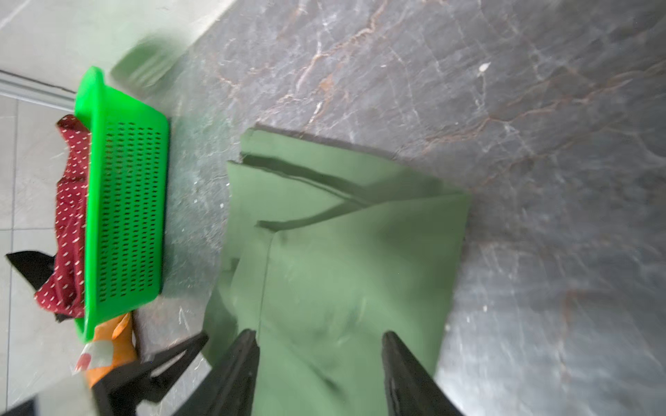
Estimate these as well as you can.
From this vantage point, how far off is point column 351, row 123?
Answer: Looks like 0.169 m.
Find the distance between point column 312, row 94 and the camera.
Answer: Estimated at 0.194 m.
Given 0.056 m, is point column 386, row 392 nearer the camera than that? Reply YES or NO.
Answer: NO
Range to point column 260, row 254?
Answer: About 0.210 m from the camera.
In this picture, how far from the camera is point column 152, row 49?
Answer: About 0.390 m.
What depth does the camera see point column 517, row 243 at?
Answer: Maybe 0.110 m.
